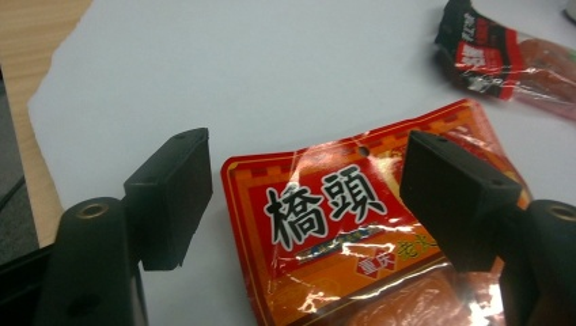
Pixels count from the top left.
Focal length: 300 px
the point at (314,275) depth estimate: 5 inches.
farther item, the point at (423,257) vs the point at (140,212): The point at (423,257).
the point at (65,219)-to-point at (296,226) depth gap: 3 inches.
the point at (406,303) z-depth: 5 inches.
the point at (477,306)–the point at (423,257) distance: 1 inch.
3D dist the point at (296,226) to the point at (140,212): 3 inches.
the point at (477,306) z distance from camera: 5 inches.
